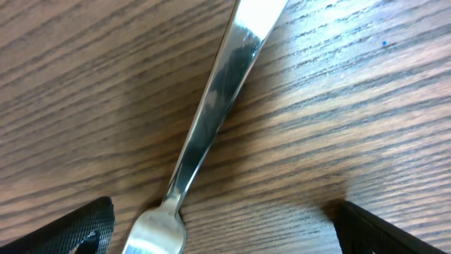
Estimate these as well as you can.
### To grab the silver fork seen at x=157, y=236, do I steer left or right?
Left.

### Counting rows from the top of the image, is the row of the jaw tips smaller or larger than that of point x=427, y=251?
Smaller.

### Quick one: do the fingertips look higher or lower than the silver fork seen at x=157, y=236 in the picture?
Higher.

